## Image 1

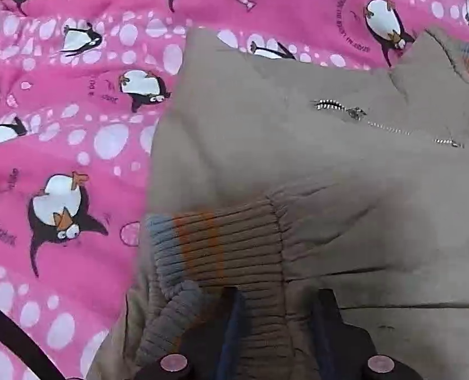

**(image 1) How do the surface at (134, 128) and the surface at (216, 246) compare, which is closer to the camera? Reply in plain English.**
Comparing the surface at (134, 128) and the surface at (216, 246), the smaller distance from the camera belongs to the surface at (216, 246).

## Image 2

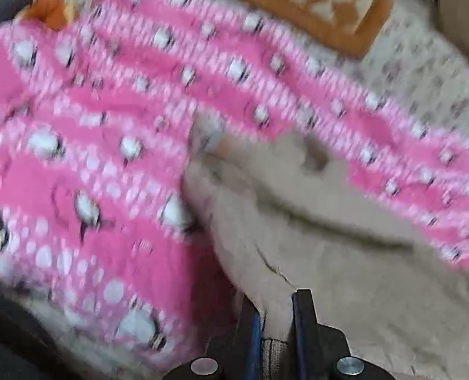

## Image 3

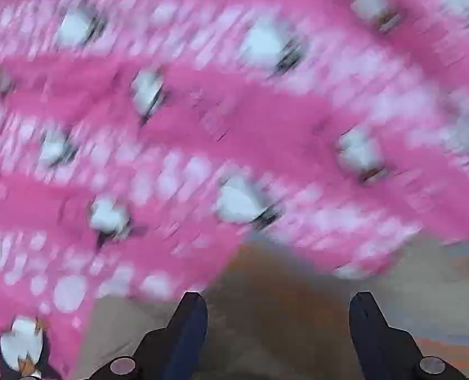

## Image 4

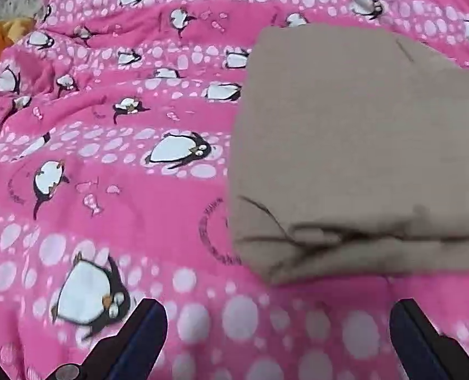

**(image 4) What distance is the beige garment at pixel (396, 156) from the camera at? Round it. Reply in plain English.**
As far as I can tell, the beige garment at pixel (396, 156) is 6 inches from the camera.

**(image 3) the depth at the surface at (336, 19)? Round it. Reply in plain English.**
The estimated depth of the surface at (336, 19) from the camera is 10 inches.

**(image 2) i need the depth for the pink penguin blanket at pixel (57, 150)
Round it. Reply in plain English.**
The pink penguin blanket at pixel (57, 150) sits 14 inches from the camera.

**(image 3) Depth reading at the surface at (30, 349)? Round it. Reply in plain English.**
The estimated depth of the surface at (30, 349) from the camera is 6 inches.

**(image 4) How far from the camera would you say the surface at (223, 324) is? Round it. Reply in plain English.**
The surface at (223, 324) lies at roughly 6 inches from the camera.

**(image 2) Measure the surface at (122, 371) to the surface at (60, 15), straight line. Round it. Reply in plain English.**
A straight line from the surface at (122, 371) to the surface at (60, 15) would be 25 inches long.

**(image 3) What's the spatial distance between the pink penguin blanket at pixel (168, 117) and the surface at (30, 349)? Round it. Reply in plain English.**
Straight-line distance, the pink penguin blanket at pixel (168, 117) to the surface at (30, 349): 8 inches.

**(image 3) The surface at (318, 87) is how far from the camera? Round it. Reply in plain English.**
The distance between the lens and the surface at (318, 87) is 10 inches.

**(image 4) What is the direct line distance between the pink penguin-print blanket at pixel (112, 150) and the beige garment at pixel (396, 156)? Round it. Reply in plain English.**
The actual distance between the pink penguin-print blanket at pixel (112, 150) and the beige garment at pixel (396, 156) is close to 9 inches.

